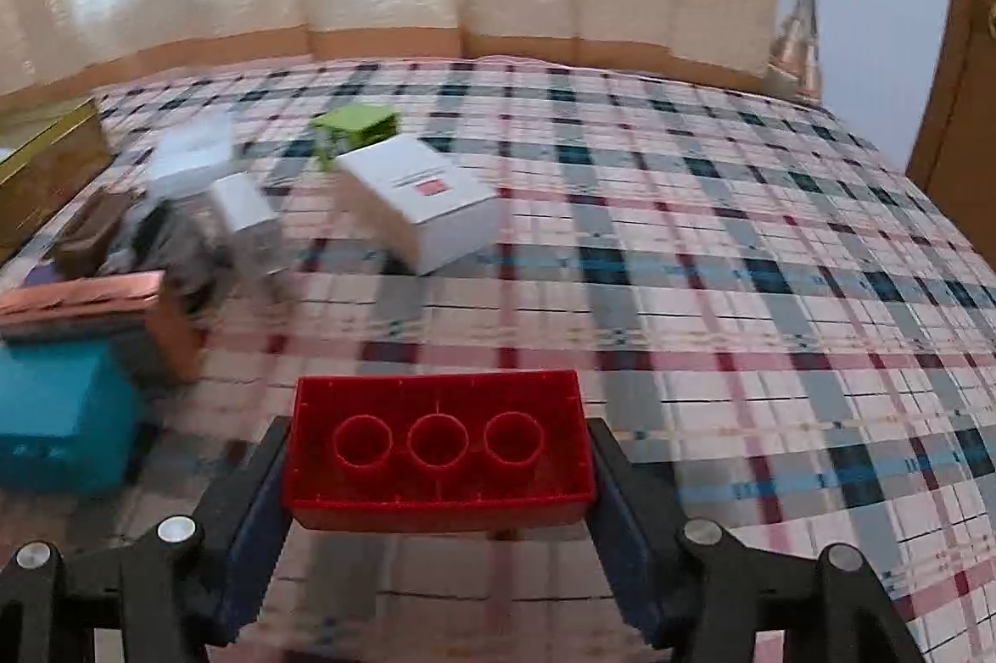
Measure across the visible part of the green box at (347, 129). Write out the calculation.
True size ≈ 4.7 cm
Edges: (314, 148), (390, 107)
Size in the image = √((390 − 314)² + (148 − 107)²) = 86 px
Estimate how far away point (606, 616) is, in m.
0.108
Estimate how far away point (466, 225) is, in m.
0.211
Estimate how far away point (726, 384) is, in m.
0.164
